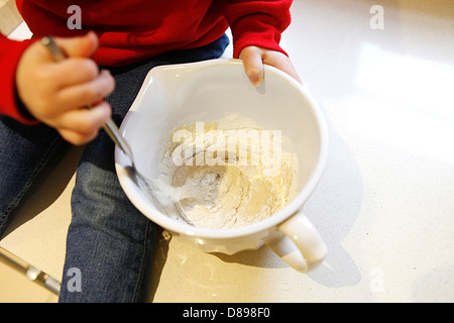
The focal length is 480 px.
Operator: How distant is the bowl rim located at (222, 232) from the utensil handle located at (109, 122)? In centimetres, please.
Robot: 12.0 cm
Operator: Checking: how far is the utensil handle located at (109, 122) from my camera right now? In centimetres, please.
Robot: 36.6 cm
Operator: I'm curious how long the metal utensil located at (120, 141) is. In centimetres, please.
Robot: 19.9 cm
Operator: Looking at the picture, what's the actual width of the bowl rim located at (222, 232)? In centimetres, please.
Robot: 16.3 cm
